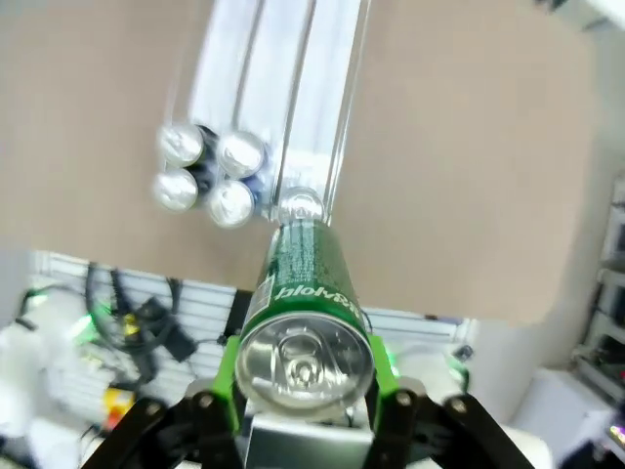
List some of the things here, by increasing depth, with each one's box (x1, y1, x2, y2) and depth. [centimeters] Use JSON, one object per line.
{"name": "silver soda can", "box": [215, 131, 267, 180], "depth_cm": 36.5}
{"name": "silver soda can", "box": [157, 123, 216, 168], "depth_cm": 37.5}
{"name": "silver soda can", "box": [207, 180, 256, 229], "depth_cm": 37.7}
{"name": "silver soda can", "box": [277, 187, 325, 225], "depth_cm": 38.1}
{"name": "silver soda can", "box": [152, 168, 203, 213], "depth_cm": 38.7}

